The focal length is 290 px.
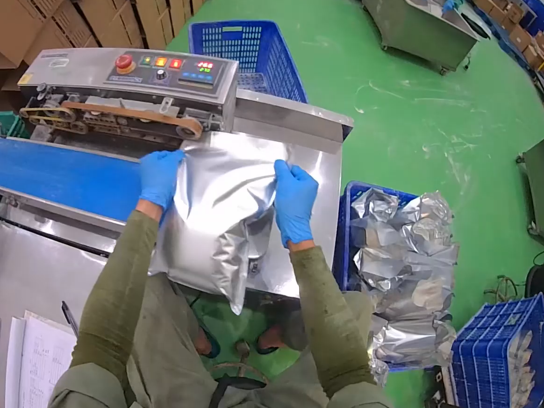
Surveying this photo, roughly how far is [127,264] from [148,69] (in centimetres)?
38.9

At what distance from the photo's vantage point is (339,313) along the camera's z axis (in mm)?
418

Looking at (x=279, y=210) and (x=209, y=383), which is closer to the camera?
(x=279, y=210)

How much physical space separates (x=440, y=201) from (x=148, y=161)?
95.0 centimetres

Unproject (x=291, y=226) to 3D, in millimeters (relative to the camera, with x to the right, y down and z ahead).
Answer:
(30, 35, 444)

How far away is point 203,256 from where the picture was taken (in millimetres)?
448

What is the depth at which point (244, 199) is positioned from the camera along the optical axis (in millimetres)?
476

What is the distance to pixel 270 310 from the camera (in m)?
1.06

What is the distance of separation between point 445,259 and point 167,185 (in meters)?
0.87

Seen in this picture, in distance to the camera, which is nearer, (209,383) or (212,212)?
(212,212)

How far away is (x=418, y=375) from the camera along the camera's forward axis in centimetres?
106.1

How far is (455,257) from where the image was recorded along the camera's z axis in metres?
0.81

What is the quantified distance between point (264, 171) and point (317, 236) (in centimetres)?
108.8

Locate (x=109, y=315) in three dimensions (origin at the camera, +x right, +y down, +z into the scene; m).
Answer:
(-0.213, 0.150, 0.318)

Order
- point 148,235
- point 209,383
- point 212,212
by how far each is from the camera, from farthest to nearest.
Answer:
point 209,383
point 212,212
point 148,235

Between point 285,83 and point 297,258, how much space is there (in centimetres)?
94.8

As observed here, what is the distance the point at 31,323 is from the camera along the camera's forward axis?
477mm

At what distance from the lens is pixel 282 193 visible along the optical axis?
47.2 cm

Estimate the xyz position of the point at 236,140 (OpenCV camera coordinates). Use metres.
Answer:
(-0.065, -0.121, 0.536)

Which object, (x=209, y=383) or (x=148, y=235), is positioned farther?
(x=209, y=383)

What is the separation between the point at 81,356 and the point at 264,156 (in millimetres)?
438

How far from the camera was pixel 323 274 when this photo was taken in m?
0.43

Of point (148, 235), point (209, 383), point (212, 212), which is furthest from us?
point (209, 383)
